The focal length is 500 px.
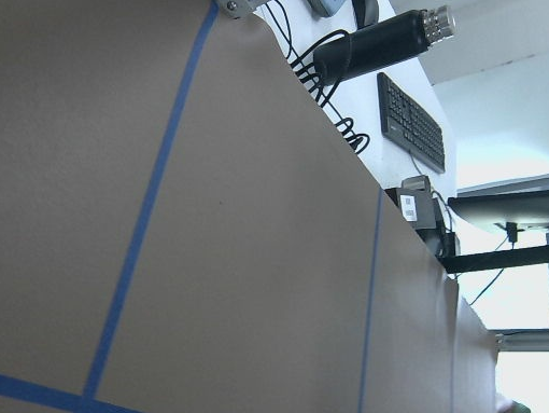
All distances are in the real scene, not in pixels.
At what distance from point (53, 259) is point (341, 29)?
0.765 metres

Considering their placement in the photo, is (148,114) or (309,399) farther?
(309,399)

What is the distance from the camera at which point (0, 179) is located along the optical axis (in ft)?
0.927

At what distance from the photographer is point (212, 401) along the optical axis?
1.302 ft

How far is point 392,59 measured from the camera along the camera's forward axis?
836 mm

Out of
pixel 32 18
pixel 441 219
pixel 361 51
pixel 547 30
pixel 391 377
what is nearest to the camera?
pixel 32 18

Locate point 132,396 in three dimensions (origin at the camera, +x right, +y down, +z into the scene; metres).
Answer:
(-0.096, 0.128, 0.333)

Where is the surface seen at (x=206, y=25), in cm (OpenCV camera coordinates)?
(-6.3, -16.5, 46.3)

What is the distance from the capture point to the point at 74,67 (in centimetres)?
33.6

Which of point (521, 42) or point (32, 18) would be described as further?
point (521, 42)

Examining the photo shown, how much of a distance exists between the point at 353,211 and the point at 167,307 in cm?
36.1

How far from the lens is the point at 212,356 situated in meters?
0.404

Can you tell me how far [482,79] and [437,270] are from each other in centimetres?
156.1

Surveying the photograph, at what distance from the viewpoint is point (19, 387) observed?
272 mm

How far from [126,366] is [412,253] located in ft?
2.015

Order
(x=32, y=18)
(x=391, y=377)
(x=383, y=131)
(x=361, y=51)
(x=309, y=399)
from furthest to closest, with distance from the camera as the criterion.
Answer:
1. (x=383, y=131)
2. (x=361, y=51)
3. (x=391, y=377)
4. (x=309, y=399)
5. (x=32, y=18)

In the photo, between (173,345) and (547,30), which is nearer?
(173,345)

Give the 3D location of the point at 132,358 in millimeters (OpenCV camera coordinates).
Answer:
(-97, 104, 338)

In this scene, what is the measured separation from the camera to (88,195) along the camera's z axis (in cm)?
33.0

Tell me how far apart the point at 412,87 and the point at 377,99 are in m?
0.289

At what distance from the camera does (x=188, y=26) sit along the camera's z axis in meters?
0.443

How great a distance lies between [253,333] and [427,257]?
54.9 cm

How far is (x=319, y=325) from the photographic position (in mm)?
554
